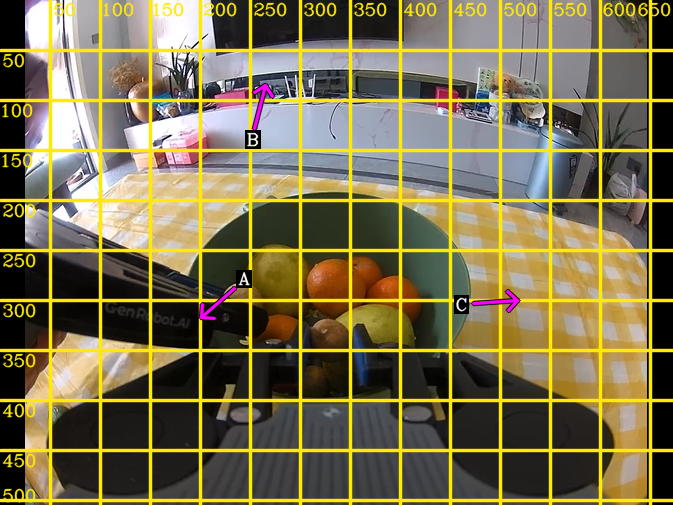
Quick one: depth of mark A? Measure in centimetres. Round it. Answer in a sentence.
The distance between the camera and mark A comes out to 10 cm.
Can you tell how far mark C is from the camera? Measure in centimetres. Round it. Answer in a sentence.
From the lens, mark C is about 26 cm away.
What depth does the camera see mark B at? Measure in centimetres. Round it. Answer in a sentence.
Mark B has a depth from the camera of 169 cm.
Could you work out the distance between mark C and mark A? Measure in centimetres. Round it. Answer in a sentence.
As the crow flies, mark C to mark A is 30 cm.
